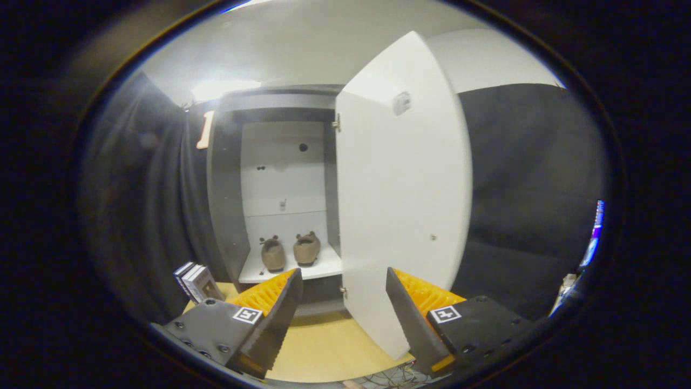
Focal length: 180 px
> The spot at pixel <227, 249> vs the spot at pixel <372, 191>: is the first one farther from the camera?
yes
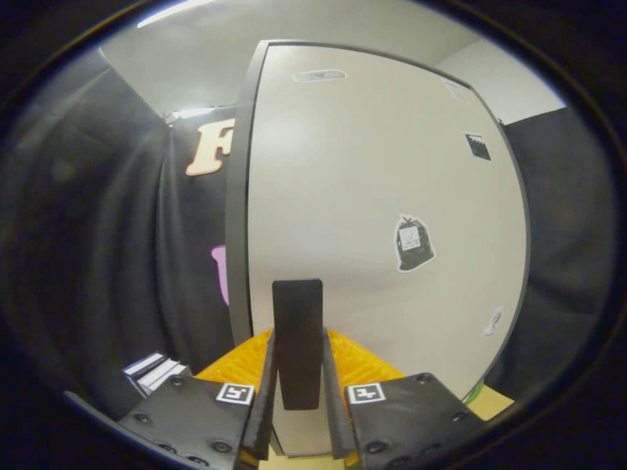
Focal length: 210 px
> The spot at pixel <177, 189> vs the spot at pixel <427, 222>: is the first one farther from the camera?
yes
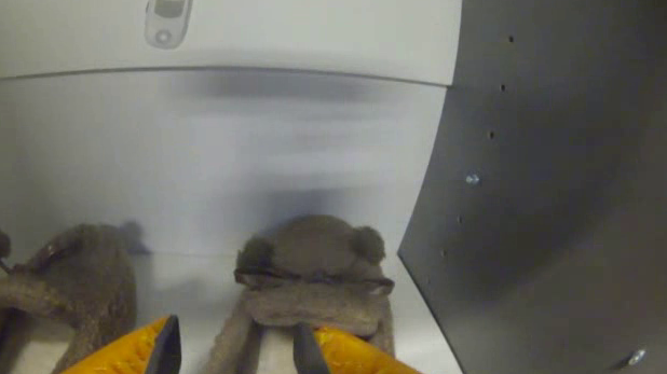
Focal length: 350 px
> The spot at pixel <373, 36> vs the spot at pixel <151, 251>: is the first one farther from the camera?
no
